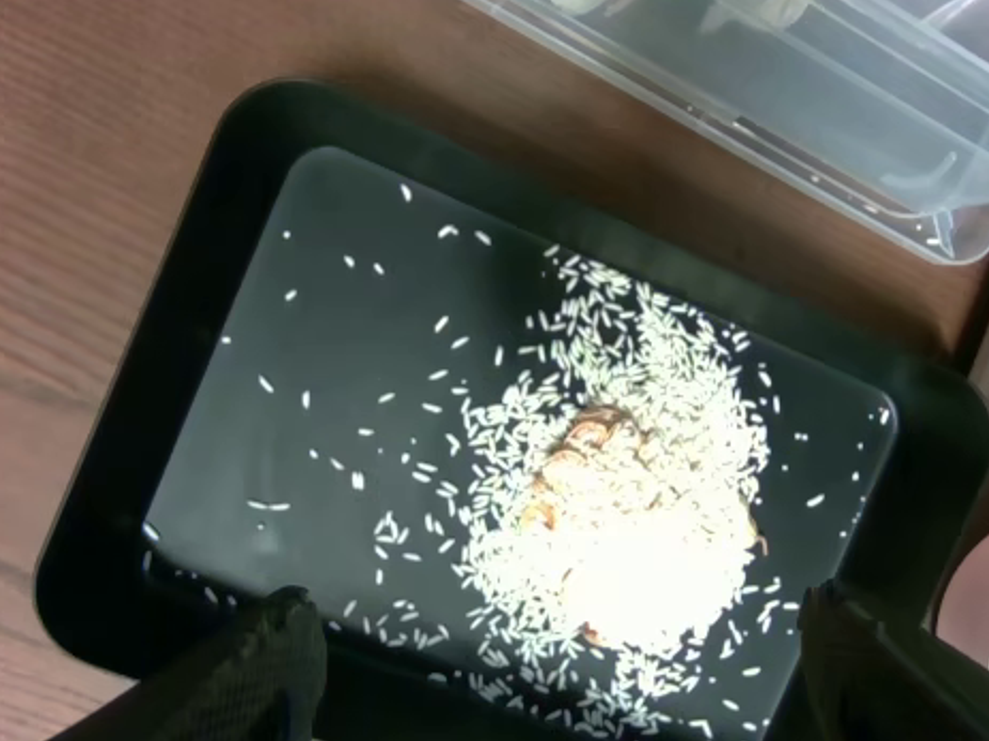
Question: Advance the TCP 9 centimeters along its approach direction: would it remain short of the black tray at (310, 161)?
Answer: Yep

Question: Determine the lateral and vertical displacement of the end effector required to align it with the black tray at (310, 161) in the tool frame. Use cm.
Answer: 8.4 centimeters to the left and 3.3 centimeters up

